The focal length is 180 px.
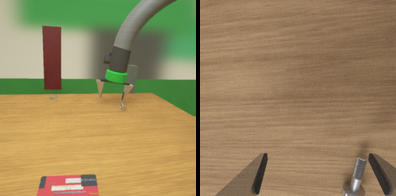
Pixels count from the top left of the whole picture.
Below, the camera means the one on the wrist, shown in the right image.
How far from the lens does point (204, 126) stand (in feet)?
0.530

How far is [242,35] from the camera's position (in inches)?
5.09

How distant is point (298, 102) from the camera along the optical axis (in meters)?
0.140

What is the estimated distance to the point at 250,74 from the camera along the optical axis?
138mm

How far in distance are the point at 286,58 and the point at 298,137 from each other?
0.066 m

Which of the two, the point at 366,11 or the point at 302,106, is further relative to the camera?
the point at 302,106

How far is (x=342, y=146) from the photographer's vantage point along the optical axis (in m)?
0.148

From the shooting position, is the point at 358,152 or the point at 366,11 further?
the point at 358,152

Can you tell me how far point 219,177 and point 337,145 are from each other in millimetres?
124

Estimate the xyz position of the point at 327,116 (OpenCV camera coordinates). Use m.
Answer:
(0.023, 0.015, 0.141)

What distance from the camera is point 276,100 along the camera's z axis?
14.3 centimetres

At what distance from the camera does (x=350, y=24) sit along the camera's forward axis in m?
0.117

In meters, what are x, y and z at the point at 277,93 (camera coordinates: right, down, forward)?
(-0.016, -0.003, 0.141)

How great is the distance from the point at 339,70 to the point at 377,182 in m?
0.107

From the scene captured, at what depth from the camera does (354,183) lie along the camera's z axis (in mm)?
143

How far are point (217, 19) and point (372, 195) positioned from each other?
19.5 centimetres
